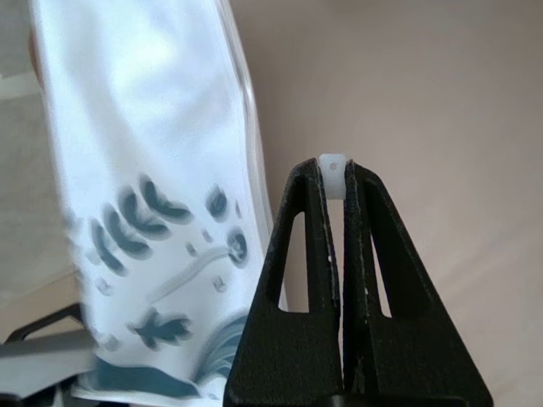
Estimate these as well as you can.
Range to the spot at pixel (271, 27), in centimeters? That's 31.5 centimeters.
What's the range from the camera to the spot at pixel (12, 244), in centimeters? I'd say 132.4 centimeters.
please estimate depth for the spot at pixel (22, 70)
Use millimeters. It's about 1714 millimeters away.
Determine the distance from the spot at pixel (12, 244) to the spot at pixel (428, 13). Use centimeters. That's roughly 134.6 centimeters.
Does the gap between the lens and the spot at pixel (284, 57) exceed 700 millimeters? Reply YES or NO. NO
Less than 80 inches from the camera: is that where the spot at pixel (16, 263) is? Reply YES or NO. YES
